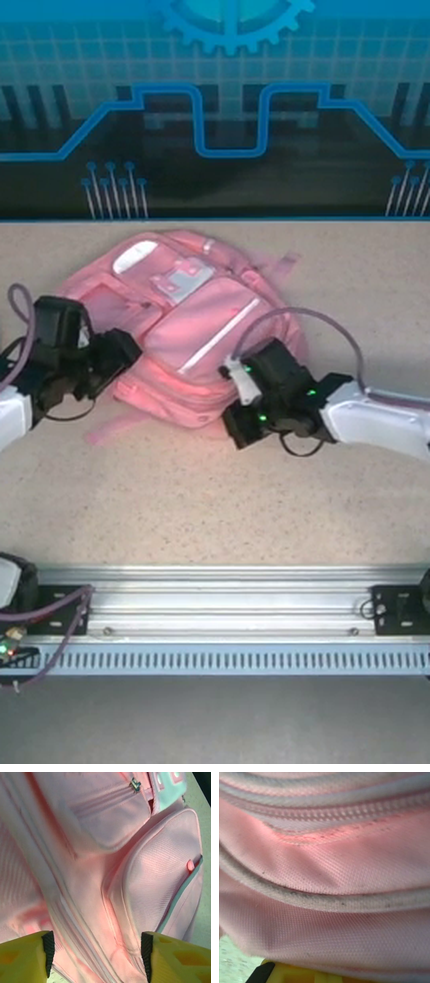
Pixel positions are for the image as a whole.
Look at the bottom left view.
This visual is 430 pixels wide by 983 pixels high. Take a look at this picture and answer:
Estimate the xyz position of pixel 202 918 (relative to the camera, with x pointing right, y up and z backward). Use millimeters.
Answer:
(296, -128, -541)

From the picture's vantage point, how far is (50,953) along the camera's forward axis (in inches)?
3.60

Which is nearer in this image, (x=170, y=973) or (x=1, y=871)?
(x=170, y=973)

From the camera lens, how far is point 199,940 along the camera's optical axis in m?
0.54

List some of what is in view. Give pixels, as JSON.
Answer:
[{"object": "bag", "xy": [99, 904]}]

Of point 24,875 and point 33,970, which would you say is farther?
point 24,875

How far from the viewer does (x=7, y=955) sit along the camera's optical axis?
69 millimetres

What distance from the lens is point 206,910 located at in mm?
557

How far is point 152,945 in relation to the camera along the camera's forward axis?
0.08m

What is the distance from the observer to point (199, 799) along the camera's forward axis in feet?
1.59

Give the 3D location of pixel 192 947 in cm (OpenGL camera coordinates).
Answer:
(3.6, -2.9, -7.3)

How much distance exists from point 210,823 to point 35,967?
2.058 ft

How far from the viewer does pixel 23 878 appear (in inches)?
6.54

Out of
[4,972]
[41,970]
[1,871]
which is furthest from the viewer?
[1,871]

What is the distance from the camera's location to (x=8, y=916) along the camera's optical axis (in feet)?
0.55

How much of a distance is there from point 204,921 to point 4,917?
0.57 metres

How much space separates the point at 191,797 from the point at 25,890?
474mm
